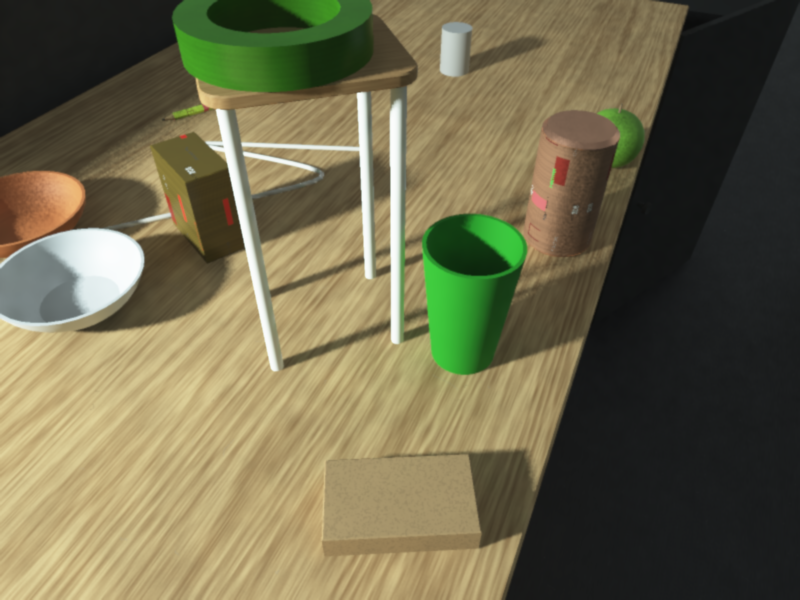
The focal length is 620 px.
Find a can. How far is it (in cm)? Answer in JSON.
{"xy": [569, 181], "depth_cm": 53.2}
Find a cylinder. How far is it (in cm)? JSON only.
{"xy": [455, 48], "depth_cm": 86.1}
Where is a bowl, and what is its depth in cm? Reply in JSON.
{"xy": [69, 280], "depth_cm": 55.9}
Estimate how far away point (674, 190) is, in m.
1.444
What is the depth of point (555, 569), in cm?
114.2
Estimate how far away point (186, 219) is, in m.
0.573
